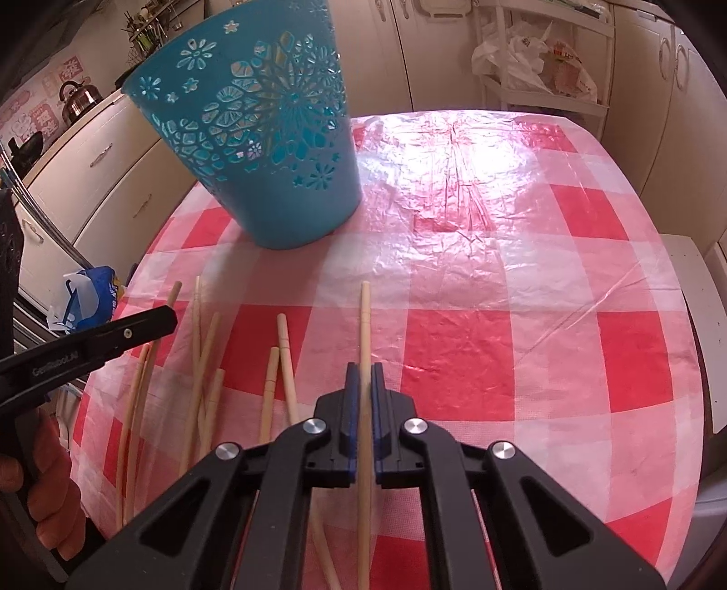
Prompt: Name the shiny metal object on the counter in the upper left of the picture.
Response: A kettle

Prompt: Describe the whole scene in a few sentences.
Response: A table with a shiny checked cover stands in a kitchen with pale cabinets and drawers. Several thin wooden sticks and a blue container with flower-shaped cutouts are on the table. A black gripper in the foreground holds one of the sticks upright, and a hand is visible at the left edge.

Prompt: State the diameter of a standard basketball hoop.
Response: A standard basketball hoop is 18 inches (about 46 cm) in diameter.

Prompt: please estimate depth for the red checkered tablecloth at column 522, row 317
Response: 0.129 m

Prompt: I need to know: is the surface at column 248, row 347 nearer the camera than the surface at column 414, row 386 is? Reply YES or NO.
Response: NO

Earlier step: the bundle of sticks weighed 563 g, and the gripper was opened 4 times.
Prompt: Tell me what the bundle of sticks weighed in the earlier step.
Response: 563 g

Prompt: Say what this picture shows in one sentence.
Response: A black gripper holds a thin wooden stick over a table in a kitchen, with more sticks and a container nearby.

